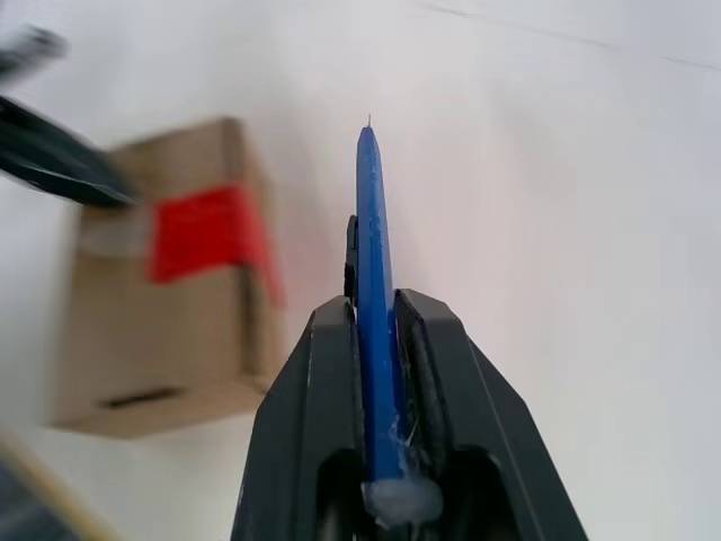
Seen from the camera, the point at [35, 176] lies at a depth of 19.3 centimetres.
Seen from the camera, the point at [299, 365] lies at a depth of 6.8 centimetres.
Seen from the camera, the point at [439, 411] lies at a depth of 6.1 centimetres.
